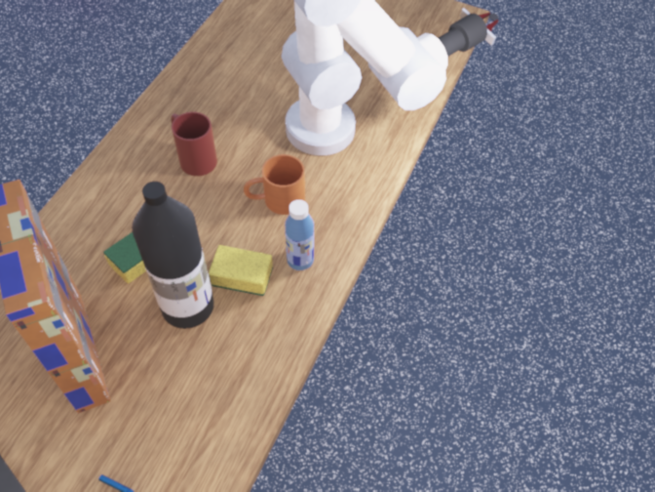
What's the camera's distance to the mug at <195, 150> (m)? 1.33 m
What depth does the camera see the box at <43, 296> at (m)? 0.87 m
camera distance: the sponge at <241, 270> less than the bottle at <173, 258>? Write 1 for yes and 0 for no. 0
